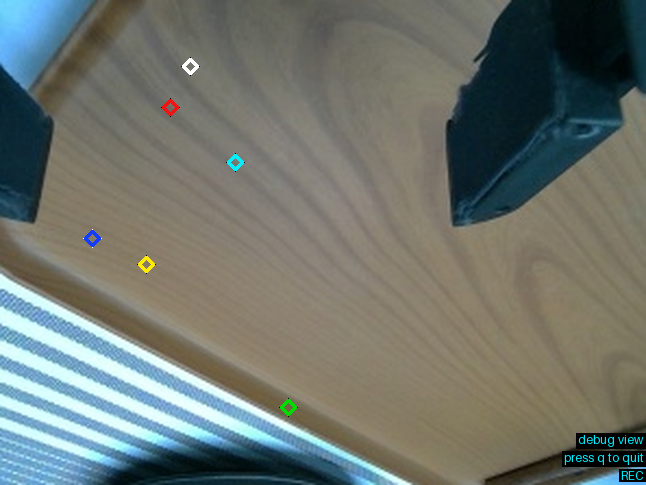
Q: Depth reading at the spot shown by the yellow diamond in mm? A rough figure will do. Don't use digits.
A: One hundred eighty-two millimetres
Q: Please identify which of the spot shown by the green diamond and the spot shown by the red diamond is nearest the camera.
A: The spot shown by the red diamond
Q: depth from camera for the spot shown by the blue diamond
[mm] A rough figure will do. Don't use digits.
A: One hundred seventy-two millimetres
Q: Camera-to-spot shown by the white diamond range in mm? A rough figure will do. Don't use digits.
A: One hundred thirty-four millimetres
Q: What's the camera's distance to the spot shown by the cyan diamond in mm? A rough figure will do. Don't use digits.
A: One hundred fifty-six millimetres
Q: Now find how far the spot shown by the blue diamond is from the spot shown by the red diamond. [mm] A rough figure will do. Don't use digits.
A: Sixty-four millimetres
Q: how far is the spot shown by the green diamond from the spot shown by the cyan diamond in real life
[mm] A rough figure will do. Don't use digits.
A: One hundred forty-seven millimetres
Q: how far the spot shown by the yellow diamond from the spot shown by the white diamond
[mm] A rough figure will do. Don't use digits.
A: Eighty-two millimetres
